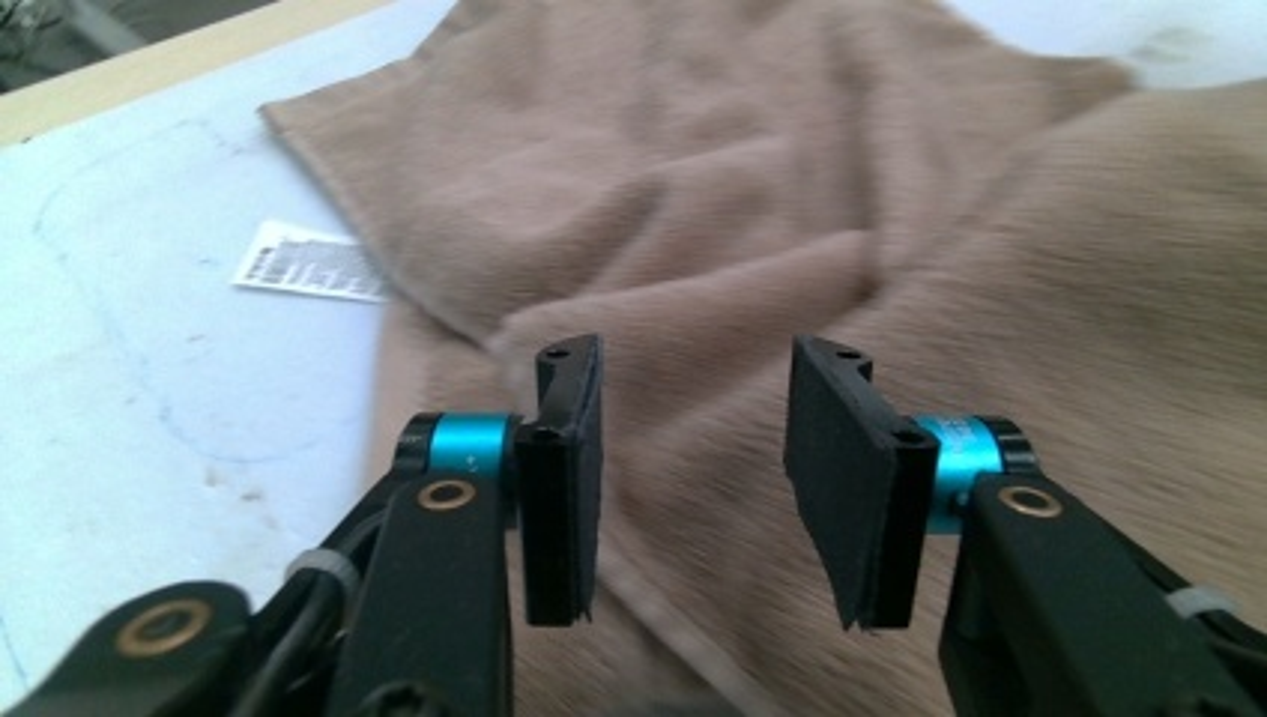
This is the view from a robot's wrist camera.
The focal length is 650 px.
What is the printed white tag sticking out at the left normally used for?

It normally gives information about the item it's attached to, such as care instructions or materials.

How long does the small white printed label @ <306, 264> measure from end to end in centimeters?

4.5 centimeters

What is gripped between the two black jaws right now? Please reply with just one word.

Nothing

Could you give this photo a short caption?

Open robot gripper above a crumpled brown cloth

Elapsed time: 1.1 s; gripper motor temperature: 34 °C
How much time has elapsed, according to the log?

The elapsed time is 1.1 s.

